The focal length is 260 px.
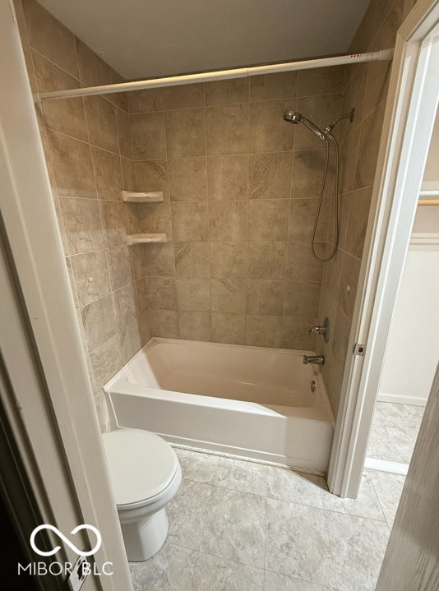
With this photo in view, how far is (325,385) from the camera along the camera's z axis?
5.32 feet

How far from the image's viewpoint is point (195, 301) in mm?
2120

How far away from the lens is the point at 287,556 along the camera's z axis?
1.13 meters

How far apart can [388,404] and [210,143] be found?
93.0 inches

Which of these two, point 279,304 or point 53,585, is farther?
point 279,304

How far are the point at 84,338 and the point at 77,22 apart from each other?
156 cm

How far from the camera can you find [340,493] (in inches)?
53.3

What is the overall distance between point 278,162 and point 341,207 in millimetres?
540

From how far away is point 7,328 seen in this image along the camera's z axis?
0.30m

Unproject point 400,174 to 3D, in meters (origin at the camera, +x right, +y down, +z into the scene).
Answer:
(0.62, -0.42, 0.88)

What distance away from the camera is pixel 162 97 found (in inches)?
67.7

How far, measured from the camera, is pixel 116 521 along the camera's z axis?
55 centimetres

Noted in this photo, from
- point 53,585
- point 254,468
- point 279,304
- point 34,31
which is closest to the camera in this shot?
point 53,585

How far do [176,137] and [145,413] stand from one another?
1.87 meters

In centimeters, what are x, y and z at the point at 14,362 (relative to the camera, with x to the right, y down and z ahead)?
(-25, 8, 31)

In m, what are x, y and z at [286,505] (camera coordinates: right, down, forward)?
(0.34, 1.07, 1.32)

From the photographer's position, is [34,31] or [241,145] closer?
[34,31]

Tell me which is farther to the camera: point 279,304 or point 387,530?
point 279,304

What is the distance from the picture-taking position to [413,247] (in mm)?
1682

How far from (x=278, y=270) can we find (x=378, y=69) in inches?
45.7

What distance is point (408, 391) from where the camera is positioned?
199 cm

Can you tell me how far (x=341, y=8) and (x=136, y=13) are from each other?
0.92 meters

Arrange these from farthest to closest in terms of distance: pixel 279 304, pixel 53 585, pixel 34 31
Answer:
pixel 279 304 → pixel 34 31 → pixel 53 585
